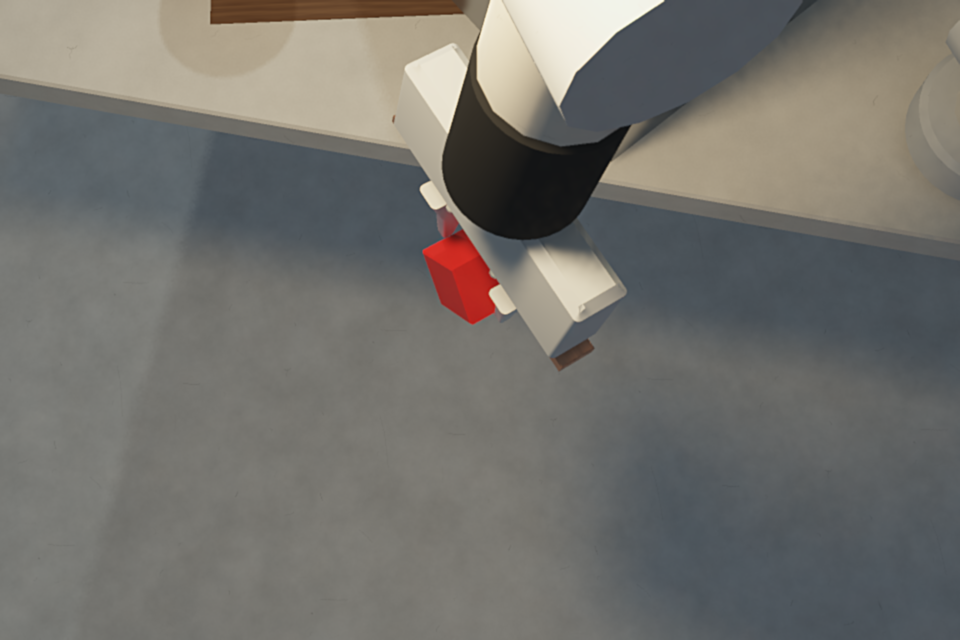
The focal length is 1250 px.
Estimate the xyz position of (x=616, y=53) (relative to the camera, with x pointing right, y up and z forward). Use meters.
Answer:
(0.034, 0.067, 0.312)

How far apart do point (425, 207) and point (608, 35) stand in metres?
1.187

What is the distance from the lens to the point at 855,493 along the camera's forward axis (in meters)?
1.380

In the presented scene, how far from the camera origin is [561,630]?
1.345m

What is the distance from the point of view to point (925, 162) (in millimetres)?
748

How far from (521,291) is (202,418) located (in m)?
0.987

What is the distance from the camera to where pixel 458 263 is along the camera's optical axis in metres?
0.553

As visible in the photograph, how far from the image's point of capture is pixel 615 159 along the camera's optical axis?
769mm

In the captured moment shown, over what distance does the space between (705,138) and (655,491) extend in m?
0.686

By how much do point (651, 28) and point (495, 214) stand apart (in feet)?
0.488

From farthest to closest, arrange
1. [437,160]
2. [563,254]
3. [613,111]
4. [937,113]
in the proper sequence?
[937,113]
[437,160]
[563,254]
[613,111]

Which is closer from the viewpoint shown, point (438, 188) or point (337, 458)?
point (438, 188)

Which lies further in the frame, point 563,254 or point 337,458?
point 337,458

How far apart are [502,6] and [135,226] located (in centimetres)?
119.9

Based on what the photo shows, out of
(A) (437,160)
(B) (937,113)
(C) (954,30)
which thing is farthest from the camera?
(B) (937,113)

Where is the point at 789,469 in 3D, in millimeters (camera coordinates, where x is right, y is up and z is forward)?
(345, -167, 1389)

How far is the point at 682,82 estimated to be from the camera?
0.349 m

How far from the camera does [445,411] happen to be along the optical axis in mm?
1415

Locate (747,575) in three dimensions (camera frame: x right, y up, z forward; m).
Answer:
(0.291, -0.278, 1.358)

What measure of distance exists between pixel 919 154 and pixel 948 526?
2.435 feet

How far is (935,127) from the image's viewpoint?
733 millimetres

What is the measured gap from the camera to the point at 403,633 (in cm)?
134.8

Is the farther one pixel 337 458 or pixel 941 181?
pixel 337 458
